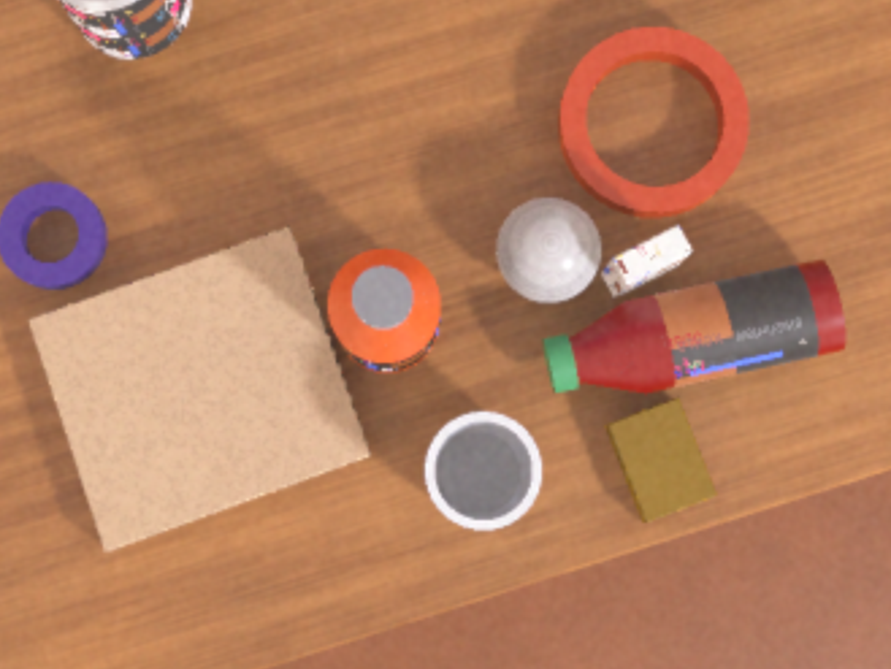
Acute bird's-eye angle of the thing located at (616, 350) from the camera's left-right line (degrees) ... 12
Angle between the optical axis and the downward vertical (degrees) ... 5
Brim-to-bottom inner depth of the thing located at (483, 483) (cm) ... 7
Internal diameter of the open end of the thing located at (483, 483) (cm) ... 5
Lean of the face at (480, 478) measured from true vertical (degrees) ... 90
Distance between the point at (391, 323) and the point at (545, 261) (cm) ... 12
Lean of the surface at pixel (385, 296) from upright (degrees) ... 90
